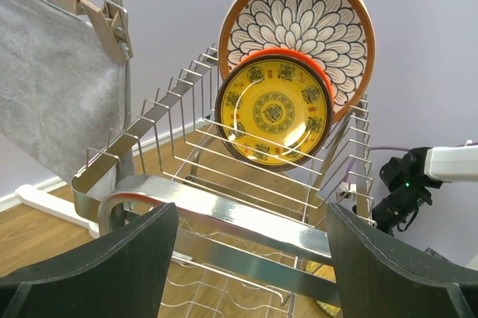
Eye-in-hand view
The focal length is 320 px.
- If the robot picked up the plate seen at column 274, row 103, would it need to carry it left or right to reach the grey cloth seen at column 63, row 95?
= left
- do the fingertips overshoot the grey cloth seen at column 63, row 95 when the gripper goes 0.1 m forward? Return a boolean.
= False
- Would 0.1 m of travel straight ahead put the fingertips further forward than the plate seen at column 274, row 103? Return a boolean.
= False
